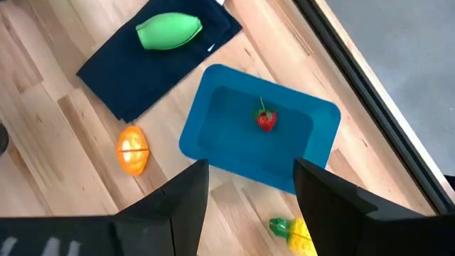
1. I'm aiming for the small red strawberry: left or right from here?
right
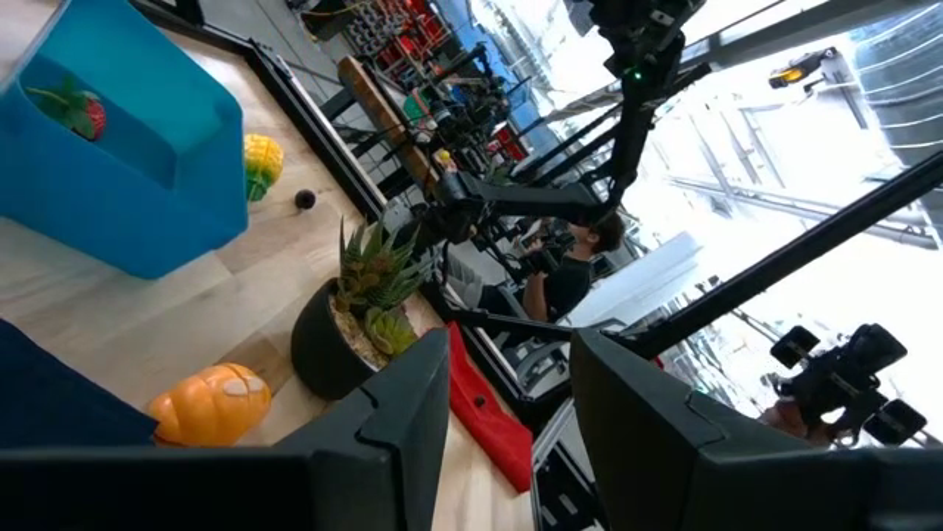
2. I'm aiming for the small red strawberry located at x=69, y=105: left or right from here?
left
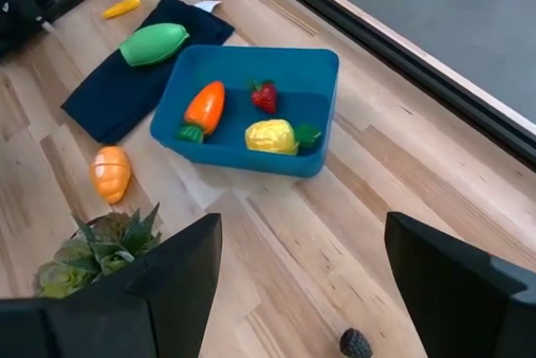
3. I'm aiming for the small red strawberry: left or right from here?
left
